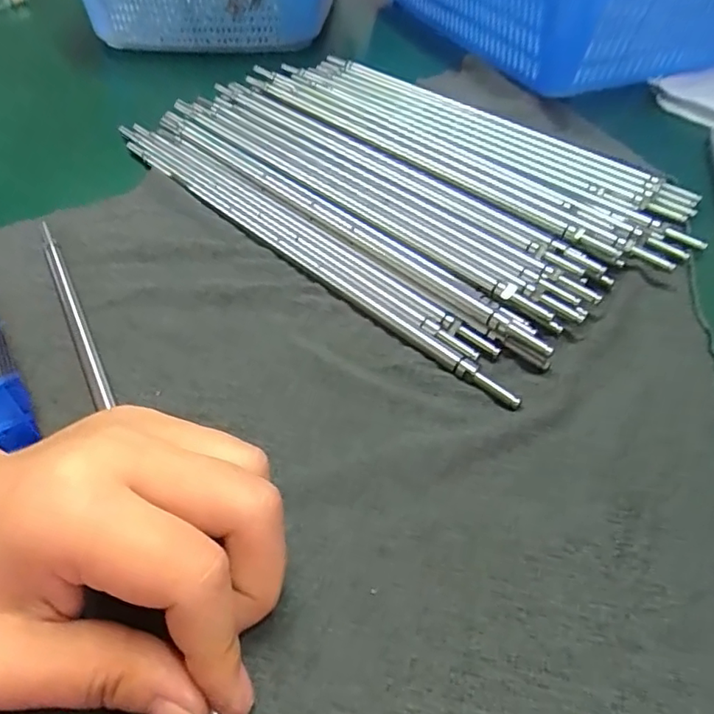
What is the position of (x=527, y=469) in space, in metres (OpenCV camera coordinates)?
(0.059, 0.039, 0.202)

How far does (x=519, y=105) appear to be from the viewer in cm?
36.9

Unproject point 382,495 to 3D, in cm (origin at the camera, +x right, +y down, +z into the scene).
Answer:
(0.8, 4.7, 19.2)

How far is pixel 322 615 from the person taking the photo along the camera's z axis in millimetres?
167

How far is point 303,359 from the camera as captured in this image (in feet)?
0.76

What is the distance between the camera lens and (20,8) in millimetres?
504

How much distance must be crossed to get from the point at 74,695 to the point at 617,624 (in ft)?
0.49

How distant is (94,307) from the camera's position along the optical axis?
0.25 metres

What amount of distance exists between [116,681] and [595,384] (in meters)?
0.19

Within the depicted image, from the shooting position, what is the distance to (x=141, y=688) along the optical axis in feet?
0.45

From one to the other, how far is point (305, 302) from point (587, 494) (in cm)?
13.7

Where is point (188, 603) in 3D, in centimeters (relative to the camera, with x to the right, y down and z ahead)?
(-4.0, 5.8, 13.0)

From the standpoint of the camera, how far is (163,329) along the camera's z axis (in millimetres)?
241

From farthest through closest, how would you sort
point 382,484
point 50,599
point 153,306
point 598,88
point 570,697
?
point 598,88
point 153,306
point 382,484
point 570,697
point 50,599

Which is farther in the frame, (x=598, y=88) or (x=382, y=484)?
(x=598, y=88)

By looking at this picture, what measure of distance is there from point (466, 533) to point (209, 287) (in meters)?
0.15

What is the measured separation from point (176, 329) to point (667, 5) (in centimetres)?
38.2

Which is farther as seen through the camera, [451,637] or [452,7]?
[452,7]

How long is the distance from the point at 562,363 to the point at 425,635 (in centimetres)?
12.1

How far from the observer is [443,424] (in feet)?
0.70

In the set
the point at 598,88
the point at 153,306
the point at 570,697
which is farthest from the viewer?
the point at 598,88

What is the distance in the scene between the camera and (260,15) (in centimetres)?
41.1

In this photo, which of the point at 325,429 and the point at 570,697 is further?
the point at 325,429
